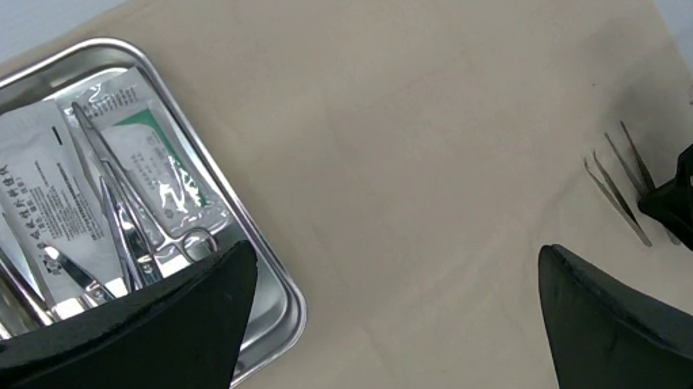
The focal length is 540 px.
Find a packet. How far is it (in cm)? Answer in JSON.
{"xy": [41, 186], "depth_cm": 34.7}
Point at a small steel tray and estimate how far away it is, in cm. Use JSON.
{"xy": [278, 315], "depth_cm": 38.8}
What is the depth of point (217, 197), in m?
0.385
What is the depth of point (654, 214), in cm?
49.8
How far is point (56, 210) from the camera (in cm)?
35.0
